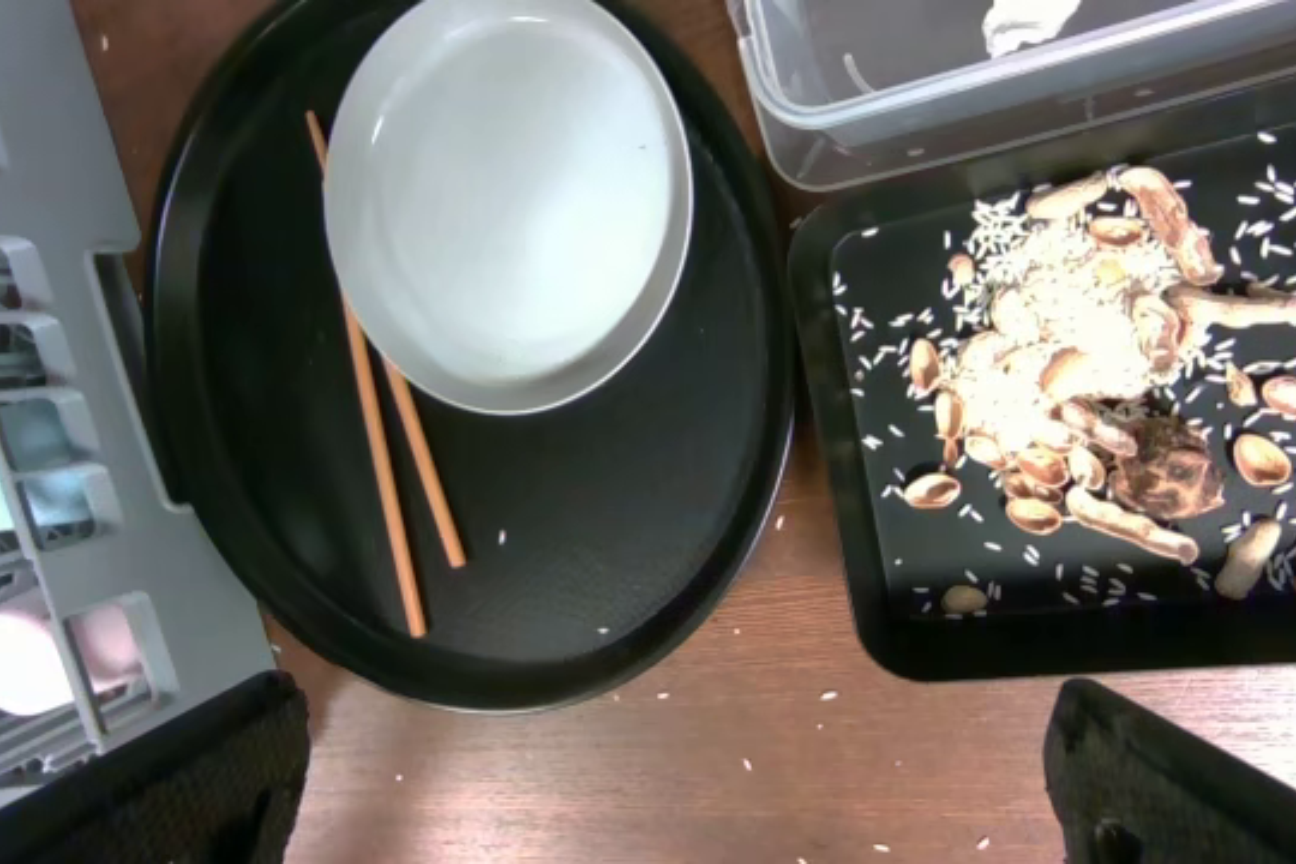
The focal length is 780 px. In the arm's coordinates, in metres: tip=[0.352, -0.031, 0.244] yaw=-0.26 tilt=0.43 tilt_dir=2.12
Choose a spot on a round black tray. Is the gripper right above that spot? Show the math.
Round black tray: pixel (622, 481)
Going straight down, the gripper lands at: (861, 434)
Offset right in the image ≈ -0.109 m
Offset up in the image ≈ -0.027 m
Image right, in the arm's axes = (cos(yaw), sin(yaw)) = (cos(-0.26), sin(-0.26)) = (0.966, -0.257)
Image up, in the arm's axes = (-sin(yaw), cos(yaw)) = (0.257, 0.966)
Move = offset right × image right + offset up × image up = -0.109 × (0.966, -0.257) + (-0.027) × (0.257, 0.966) = (-0.112, 0.002) m
New position = tip + move = (0.352, -0.031) + (-0.112, 0.002) = (0.240, -0.029) m
Length of the move = √((-0.112)² + 0.002²) = 0.112 m
Lined up (within 0.02 m)? 0.112 ≥ 0.02, so no
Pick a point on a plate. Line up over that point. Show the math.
Plate: pixel (505, 202)
Going straight down, the gripper lands at: (861, 434)
Offset right in the image ≈ -0.166 m
Offset up in the image ≈ 0.103 m
Image right, in the arm's axes = (cos(yaw), sin(yaw)) = (cos(-0.26), sin(-0.26)) = (0.966, -0.257)
Image up, in the arm's axes = (-sin(yaw), cos(yaw)) = (0.257, 0.966)
Move = offset right × image right + offset up × image up = -0.166 × (0.966, -0.257) + 0.103 × (0.257, 0.966) = (-0.134, 0.142) m
New position = tip + move = (0.352, -0.031) + (-0.134, 0.142) = (0.218, 0.111) m
Length of the move = √((-0.134)² + 0.142²) = 0.195 m
Lined up to begin with (within 0.02 m)? 0.195 ≥ 0.02, so no
